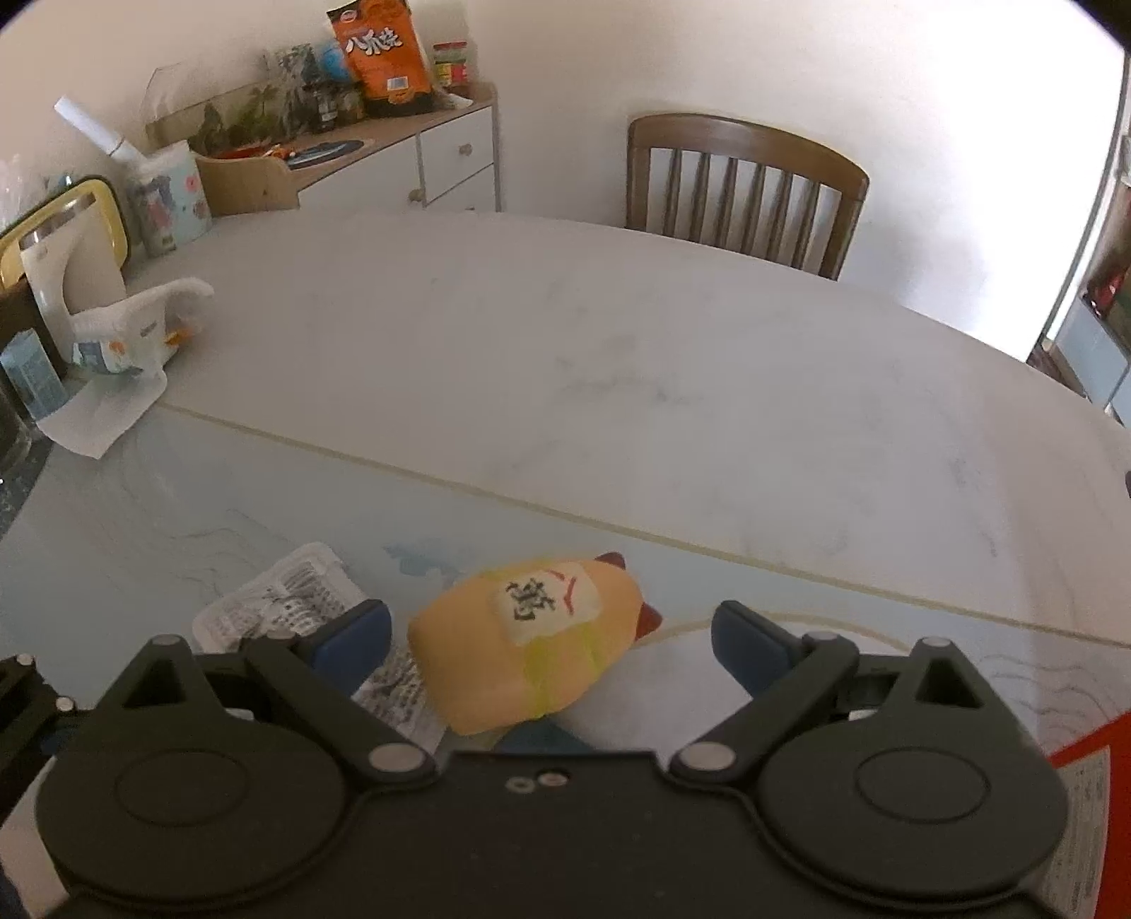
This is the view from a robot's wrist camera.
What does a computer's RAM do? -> It temporarily holds the data and programs the computer is currently using.
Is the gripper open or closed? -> The gripper is open.
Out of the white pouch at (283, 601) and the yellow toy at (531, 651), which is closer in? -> The yellow toy
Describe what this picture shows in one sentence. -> A dark gripper reaches over a pale marble-patterned table toward a soft yellow-orange object with a label on it, with a chair and a cabinet in the background.
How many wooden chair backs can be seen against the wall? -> Just one
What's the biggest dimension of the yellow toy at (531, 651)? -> 72 mm
